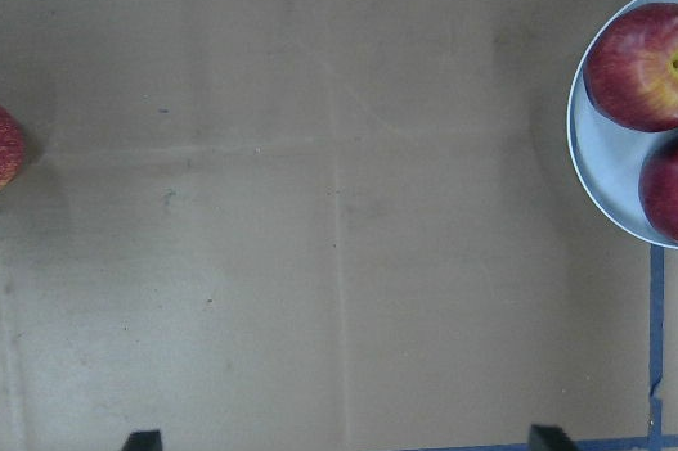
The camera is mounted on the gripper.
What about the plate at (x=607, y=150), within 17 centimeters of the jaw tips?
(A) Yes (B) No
B

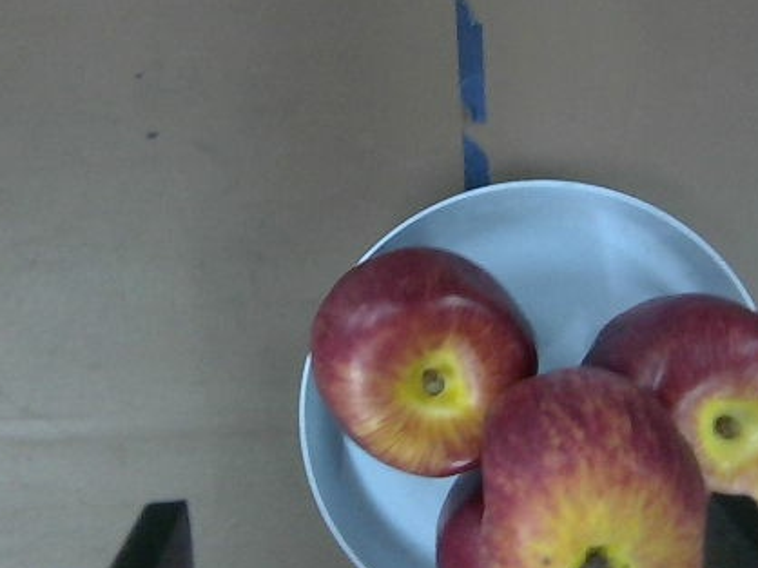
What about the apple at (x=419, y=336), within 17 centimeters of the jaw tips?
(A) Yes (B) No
A

